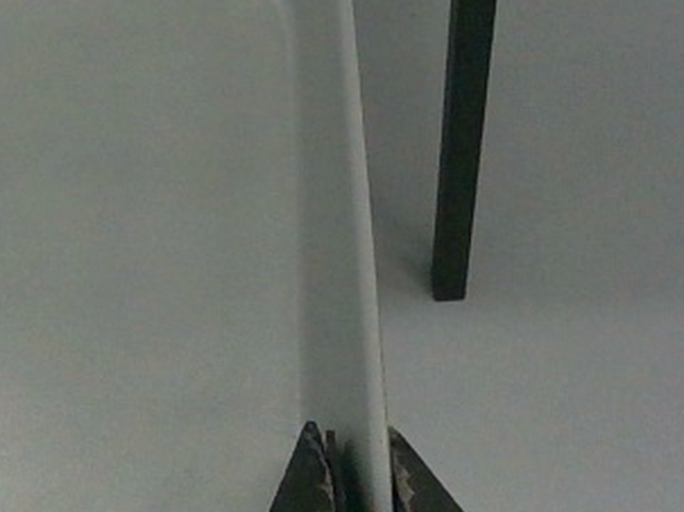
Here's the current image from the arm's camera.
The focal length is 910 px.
Q1. What's the z-distance of the spot at [155, 159] from the camera?
A) 5 in
B) 14 in
C) 9 in
A1. A)

Q2. Depth to the spot at [467, 159], please.
A) 60 in
B) 37 in
A2. B)

Q3. Which is the far one, the spot at [182, 55] or the spot at [78, 456]?
A) the spot at [78, 456]
B) the spot at [182, 55]
A3. B)

Q4. From this vantage point, how far off is the spot at [50, 288]?
A) 5 in
B) 1 in
C) 2 in
D) 9 in
A4. A)

Q5. Between the spot at [182, 121] and the spot at [467, 159], what's the distance?
A) 18 in
B) 10 in
C) 33 in
D) 5 in
A5. C)

